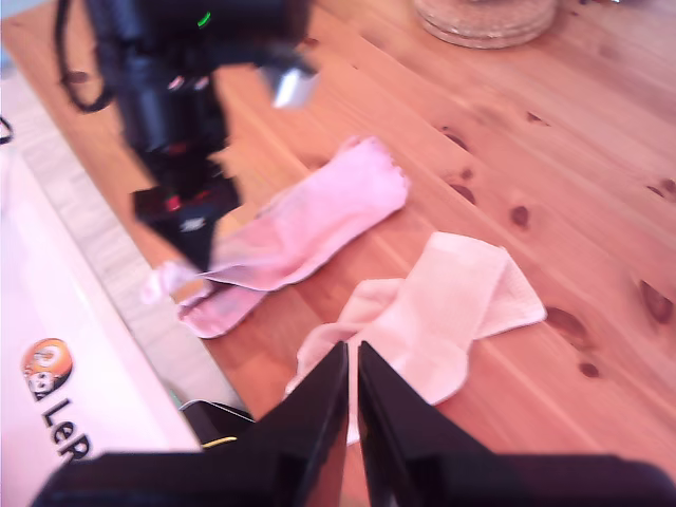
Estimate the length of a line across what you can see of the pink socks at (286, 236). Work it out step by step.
True span ≈ 24.2 cm
Opposite edges: (178, 309), (395, 164)
Span in the image = √((395 − 178)² + (309 − 164)²) = 261 px
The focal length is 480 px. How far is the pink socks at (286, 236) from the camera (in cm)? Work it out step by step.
Distance = focal length × true span / span in the image = 480 × 24.2 / 261 = 44.5 cm
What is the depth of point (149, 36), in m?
0.23
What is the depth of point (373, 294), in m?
0.39
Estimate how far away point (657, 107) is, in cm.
51.9
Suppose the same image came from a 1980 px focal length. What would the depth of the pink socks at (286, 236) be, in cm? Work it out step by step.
Distance = focal length × true span / span in the image = 1980 × 24.2 / 261 = 183.6 cm
